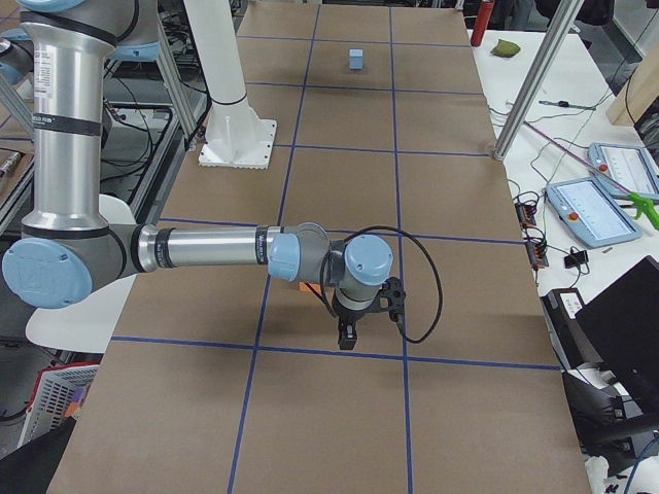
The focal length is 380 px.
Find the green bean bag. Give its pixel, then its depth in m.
(505, 48), 2.036 m
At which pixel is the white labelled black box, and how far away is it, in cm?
(561, 308), 113.2 cm
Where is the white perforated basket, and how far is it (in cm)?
(56, 386), 164.2 cm
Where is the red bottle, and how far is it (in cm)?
(483, 16), 196.7 cm
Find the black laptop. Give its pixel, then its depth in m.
(621, 323), 0.867 m
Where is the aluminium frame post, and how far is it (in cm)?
(540, 80), 114.6 cm
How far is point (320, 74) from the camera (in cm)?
176.9
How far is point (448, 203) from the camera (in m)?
1.315
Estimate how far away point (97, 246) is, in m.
0.619
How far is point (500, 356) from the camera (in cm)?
100.6
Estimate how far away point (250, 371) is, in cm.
98.4
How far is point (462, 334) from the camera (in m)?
1.044
